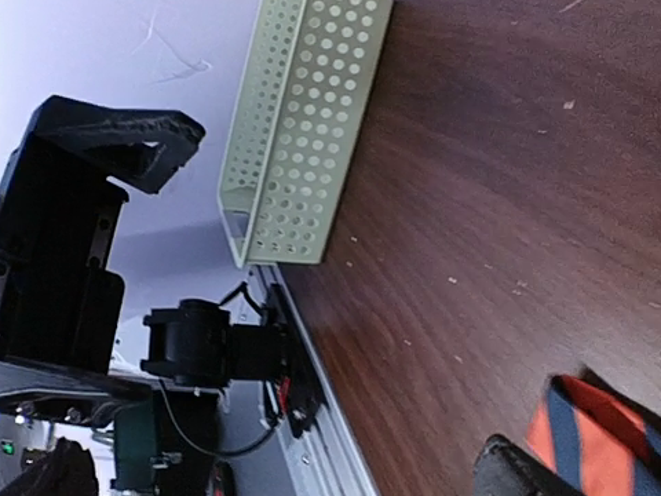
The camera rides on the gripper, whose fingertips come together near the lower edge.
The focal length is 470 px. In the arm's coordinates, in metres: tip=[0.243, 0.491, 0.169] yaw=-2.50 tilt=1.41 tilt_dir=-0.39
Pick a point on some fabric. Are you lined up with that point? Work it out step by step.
Fabric: pixel (596, 444)
Spot straight below the gripper: (652, 421)
Gap right in the picture ~ -0.020 m
Gap up in the picture ~ -0.002 m
Picture right, in the arm's axes = (cos(yaw), sin(yaw)) = (cos(-2.50), sin(-2.50)) = (-0.801, -0.598)
Picture up, in the arm's axes = (-sin(yaw), cos(yaw)) = (0.598, -0.801)
Move = gap right * picture right + gap up * picture up = -0.020 * (-0.801, -0.598) + (-0.002) * (0.598, -0.801) = (0.015, 0.014) m
Goal = tip + move = (0.243, 0.491) + (0.015, 0.014) = (0.258, 0.505) m
Length of the move = sqrt(0.015**2 + 0.014**2) = 0.021 m
Lined up (within 0.02 m)? 0.021 >= 0.02, so no
